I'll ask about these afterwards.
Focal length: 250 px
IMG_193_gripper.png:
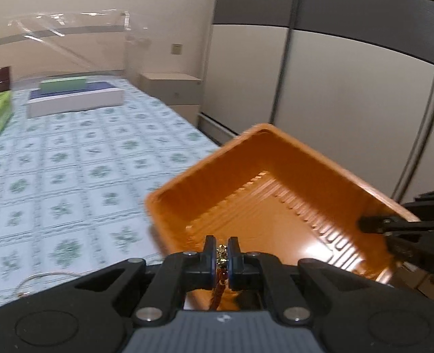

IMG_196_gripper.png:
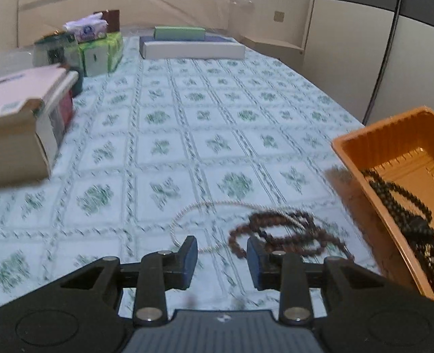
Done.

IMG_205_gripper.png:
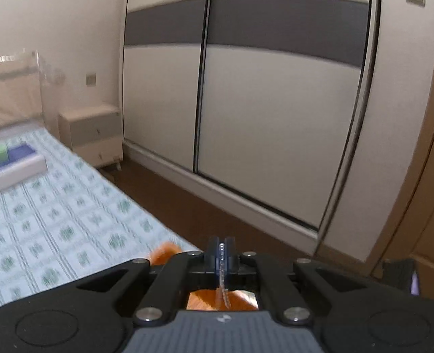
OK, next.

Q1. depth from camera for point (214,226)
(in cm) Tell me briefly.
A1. Roughly 142.5 cm from the viewpoint.

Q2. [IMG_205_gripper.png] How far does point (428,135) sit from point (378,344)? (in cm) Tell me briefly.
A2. 109.5 cm

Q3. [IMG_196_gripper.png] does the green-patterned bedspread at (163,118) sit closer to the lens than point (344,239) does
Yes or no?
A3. no

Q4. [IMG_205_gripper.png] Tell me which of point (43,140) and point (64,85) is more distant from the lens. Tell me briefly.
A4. Point (64,85) lies farther out.

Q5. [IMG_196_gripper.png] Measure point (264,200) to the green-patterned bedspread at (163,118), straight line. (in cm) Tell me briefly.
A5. Close to 24.6 cm.

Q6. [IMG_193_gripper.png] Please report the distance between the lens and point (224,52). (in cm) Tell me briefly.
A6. The depth is 178.7 cm.

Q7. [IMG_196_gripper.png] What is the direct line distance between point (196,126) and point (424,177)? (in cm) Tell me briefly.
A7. 38.4 cm or so.

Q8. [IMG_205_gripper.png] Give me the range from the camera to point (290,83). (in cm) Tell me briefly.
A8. Roughly 108.1 cm from the viewpoint.

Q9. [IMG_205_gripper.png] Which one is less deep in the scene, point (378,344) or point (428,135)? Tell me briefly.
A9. Should be point (378,344).

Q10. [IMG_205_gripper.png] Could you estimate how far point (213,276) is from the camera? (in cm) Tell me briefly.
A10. The depth is 9.5 cm.

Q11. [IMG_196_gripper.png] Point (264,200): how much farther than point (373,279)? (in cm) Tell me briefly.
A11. My estimate is 22.9 cm.

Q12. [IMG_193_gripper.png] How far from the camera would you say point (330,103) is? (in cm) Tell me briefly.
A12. It's roughly 117.4 cm from the lens.

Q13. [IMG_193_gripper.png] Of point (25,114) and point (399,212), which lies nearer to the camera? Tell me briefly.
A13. Should be point (399,212).

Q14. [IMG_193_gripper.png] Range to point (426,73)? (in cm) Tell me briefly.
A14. I'd say 70.8 cm.

